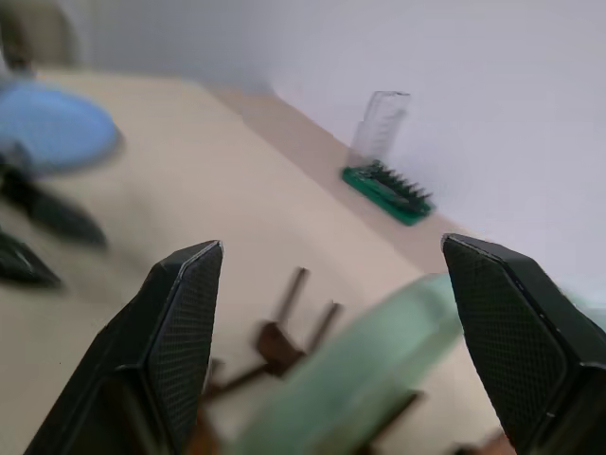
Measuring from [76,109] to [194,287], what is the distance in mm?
524

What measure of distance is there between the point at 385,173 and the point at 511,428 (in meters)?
0.638

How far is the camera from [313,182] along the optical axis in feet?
1.985

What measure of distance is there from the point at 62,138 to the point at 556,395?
1.723ft

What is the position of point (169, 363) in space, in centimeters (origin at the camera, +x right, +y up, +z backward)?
(-2.2, -2.4, -6.5)

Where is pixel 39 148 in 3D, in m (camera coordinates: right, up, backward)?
(-0.289, 0.086, -0.416)

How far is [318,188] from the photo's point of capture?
23.40 inches

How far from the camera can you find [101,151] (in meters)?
0.447

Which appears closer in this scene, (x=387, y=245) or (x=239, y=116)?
(x=387, y=245)

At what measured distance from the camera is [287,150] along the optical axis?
672mm

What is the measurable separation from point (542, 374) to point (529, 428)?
1.2 cm

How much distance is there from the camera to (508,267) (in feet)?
0.240

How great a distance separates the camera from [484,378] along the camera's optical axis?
0.082 meters

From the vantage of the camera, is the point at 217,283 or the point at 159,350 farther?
the point at 217,283

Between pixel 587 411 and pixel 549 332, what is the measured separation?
0.50 inches

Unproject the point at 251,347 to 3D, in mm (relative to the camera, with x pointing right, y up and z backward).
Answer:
(-40, -104, -318)

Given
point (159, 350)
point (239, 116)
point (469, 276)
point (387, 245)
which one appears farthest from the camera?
point (239, 116)

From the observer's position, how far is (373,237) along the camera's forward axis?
1.738 feet

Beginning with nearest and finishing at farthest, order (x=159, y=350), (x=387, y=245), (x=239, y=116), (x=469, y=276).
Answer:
(x=159, y=350)
(x=469, y=276)
(x=387, y=245)
(x=239, y=116)

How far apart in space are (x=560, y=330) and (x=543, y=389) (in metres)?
0.011

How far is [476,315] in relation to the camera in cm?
8.5

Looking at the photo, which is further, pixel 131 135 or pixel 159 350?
pixel 131 135

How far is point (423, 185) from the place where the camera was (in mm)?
685
